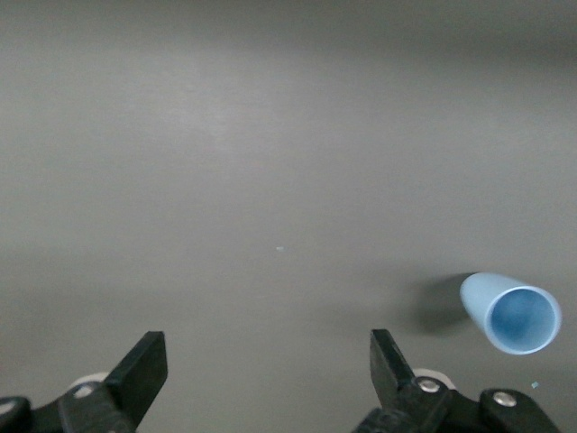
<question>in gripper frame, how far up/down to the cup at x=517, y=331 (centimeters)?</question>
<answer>9.7 cm down.</answer>
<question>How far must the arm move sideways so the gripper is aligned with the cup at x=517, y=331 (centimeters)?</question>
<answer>28.9 cm to the right.</answer>
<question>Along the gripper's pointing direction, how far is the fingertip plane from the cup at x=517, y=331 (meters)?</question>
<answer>Approximately 0.255 m.</answer>
